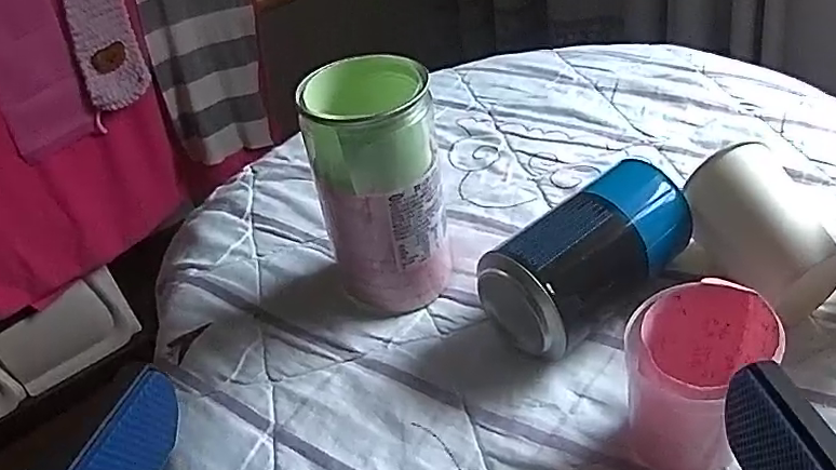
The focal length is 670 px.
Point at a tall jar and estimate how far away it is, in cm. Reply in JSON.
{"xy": [392, 188], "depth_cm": 31.7}
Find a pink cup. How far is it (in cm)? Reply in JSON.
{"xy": [691, 334], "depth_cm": 27.4}
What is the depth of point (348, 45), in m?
1.55
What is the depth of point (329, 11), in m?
1.49
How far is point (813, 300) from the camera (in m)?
0.31
